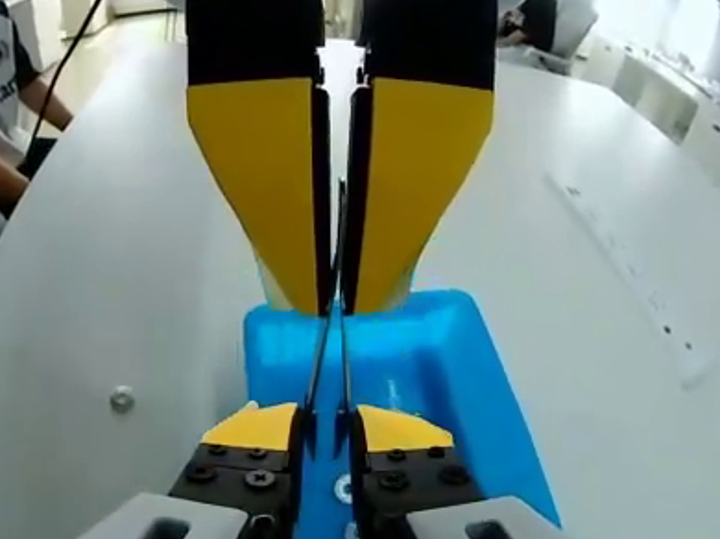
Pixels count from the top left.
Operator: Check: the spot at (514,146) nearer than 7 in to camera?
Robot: No
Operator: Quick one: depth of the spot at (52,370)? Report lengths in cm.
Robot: Roughly 18.0 cm
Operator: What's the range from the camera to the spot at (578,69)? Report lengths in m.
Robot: Roughly 2.664 m
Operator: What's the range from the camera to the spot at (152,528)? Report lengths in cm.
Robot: Roughly 5.0 cm
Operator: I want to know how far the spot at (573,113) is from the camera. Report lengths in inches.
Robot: Roughly 24.1 in
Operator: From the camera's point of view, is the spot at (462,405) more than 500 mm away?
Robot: No
